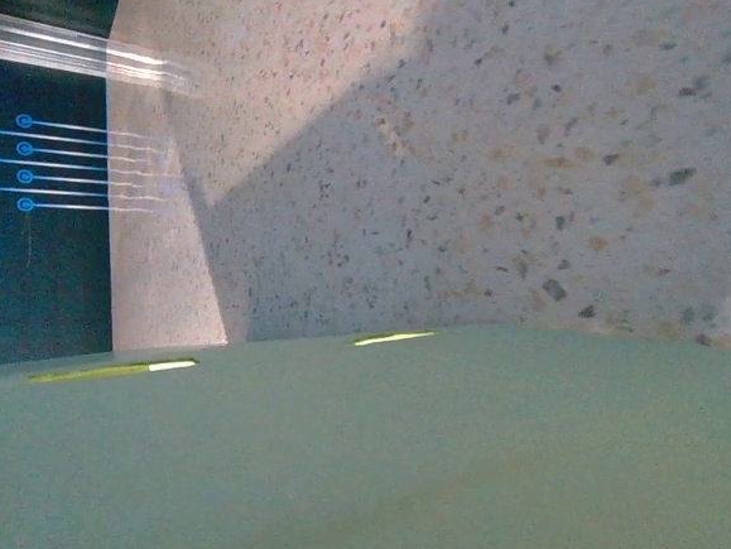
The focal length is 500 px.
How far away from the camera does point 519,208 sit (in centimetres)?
10.0

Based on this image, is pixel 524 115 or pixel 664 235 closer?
pixel 664 235

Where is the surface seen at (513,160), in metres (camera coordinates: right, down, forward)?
(0.030, -0.023, 0.101)

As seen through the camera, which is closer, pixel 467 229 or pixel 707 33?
pixel 707 33

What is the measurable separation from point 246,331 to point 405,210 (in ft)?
0.40

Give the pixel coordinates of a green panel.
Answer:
(355, 473)

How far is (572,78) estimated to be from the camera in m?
0.09

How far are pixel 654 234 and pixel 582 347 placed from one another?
0.02 meters

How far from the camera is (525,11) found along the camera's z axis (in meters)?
0.10

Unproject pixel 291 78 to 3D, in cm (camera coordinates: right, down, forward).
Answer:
(-2.8, -7.3, 18.4)

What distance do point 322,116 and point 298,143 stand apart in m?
0.02

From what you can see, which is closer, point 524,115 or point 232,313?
point 524,115

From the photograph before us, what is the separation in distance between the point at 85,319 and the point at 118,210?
0.640 feet

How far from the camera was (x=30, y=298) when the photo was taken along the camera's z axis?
619 millimetres

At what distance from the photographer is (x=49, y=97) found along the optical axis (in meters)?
0.66

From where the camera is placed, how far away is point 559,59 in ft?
0.30

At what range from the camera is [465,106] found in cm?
11.2

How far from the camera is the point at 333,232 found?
0.16m
